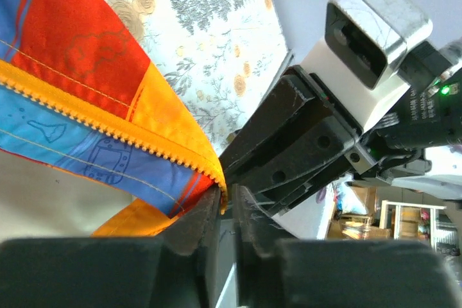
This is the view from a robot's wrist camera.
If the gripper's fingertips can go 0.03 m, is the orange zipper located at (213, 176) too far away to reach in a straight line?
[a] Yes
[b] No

b

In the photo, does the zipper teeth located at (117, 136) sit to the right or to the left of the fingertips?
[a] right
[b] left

b

